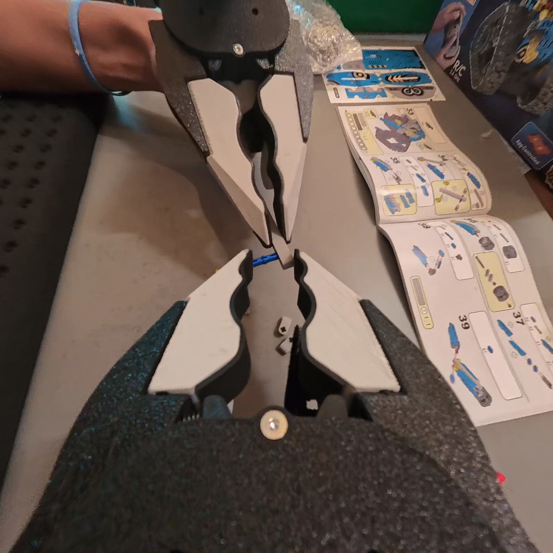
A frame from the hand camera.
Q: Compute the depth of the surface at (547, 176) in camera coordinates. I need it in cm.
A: 27.3 centimetres
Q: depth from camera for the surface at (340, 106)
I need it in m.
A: 0.310 metres
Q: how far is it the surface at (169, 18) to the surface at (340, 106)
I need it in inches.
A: 9.9 inches
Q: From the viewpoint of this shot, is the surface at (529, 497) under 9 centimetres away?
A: no
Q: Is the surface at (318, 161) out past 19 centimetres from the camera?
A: yes
